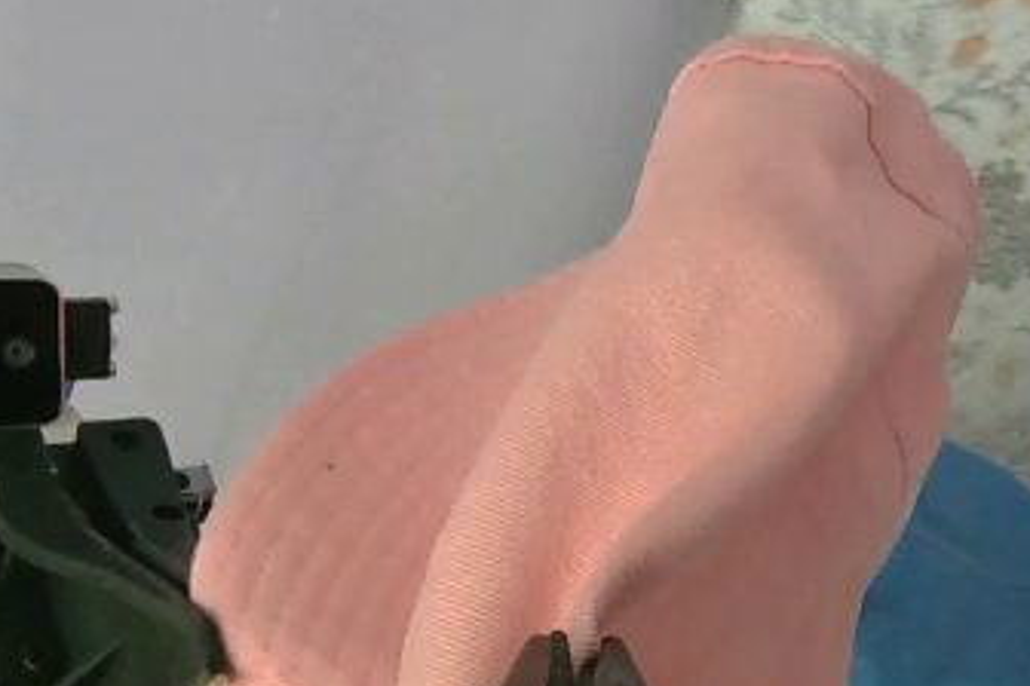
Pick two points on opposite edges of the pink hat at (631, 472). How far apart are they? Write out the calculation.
Actual size ≈ 11.8 cm
Edges: (293, 413), (903, 521)
Size in the image = √((903 - 293)² + (521 - 413)²) = 619 px
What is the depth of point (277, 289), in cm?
74.5
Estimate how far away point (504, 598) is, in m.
0.157
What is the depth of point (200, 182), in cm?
69.8
